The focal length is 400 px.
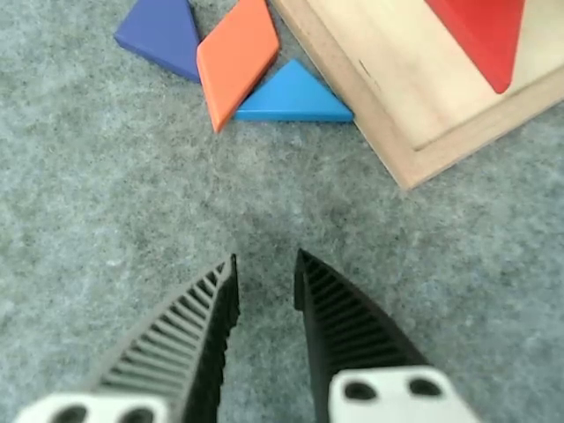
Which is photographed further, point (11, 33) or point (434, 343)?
point (11, 33)

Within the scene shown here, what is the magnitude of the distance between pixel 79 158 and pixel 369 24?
13.1 cm

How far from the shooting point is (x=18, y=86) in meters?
0.172

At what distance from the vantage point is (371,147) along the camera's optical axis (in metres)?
0.160

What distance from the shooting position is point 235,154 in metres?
0.160

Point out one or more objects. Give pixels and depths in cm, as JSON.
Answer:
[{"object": "purple triangle", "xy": [163, 30], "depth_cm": 16.5}]

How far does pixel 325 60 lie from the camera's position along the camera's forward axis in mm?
164

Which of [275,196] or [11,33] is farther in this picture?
[11,33]

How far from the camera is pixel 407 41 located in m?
0.166

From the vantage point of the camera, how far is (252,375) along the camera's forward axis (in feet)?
0.461

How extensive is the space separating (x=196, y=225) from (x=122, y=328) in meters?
0.046

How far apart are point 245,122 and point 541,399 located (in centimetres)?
14.7

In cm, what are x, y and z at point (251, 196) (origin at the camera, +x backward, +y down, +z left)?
(-15.6, -0.7, 1.2)

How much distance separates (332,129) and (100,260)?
104 mm

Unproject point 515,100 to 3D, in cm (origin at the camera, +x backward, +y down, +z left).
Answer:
(-15.3, -4.3, -9.0)

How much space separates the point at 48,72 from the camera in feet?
0.568

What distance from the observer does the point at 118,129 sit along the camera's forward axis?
0.165 m
